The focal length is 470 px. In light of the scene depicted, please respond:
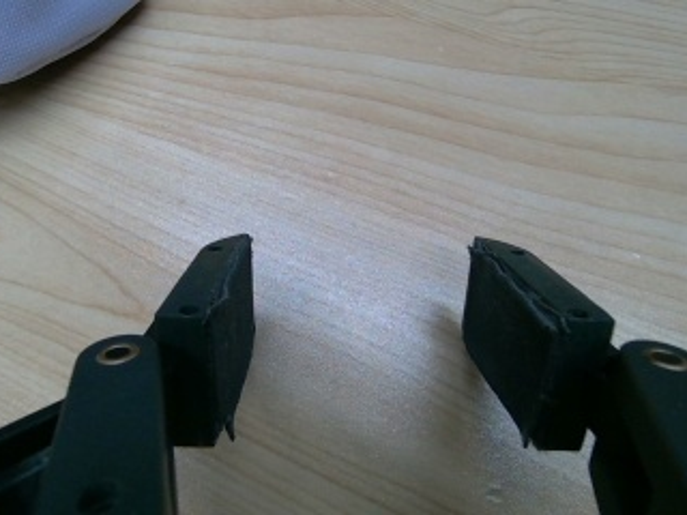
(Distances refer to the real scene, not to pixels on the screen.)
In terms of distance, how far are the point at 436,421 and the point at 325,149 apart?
0.264 feet

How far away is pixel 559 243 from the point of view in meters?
0.125

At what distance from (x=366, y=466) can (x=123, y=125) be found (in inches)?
4.62

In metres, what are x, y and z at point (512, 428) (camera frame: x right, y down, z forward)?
(0.036, 0.036, 0.101)

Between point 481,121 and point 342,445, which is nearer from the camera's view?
point 342,445

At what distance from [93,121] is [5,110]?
0.029 m

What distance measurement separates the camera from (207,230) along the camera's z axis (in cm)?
12.1

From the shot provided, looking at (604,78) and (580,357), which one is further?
(604,78)

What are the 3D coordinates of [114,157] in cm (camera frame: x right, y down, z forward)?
(-6.7, -2.9, 13.2)

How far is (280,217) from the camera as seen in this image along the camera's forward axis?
0.408 ft

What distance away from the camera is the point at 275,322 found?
0.110m

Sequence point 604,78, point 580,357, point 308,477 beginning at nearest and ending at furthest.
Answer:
point 580,357, point 308,477, point 604,78

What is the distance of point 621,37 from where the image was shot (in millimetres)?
169

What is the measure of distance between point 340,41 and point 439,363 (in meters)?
0.115

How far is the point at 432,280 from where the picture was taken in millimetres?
117

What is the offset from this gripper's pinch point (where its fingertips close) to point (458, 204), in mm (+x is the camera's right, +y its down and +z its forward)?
(28, -21, 16)

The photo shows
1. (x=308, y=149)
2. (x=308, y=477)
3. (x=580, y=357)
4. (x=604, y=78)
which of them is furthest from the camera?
(x=604, y=78)

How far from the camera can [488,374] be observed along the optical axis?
0.286ft

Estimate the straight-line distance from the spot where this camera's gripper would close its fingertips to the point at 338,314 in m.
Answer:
0.009

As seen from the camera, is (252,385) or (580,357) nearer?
(580,357)

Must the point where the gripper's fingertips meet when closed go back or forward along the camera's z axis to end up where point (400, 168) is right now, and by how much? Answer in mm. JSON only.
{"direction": "forward", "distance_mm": 22}

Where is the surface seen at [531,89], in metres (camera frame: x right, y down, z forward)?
(0.061, -0.055, 0.154)

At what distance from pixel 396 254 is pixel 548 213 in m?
0.045

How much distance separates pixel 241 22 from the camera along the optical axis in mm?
165

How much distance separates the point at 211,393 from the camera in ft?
0.221

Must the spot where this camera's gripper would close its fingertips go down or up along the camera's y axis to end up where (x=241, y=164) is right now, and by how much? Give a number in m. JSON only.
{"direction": "up", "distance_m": 0.033}
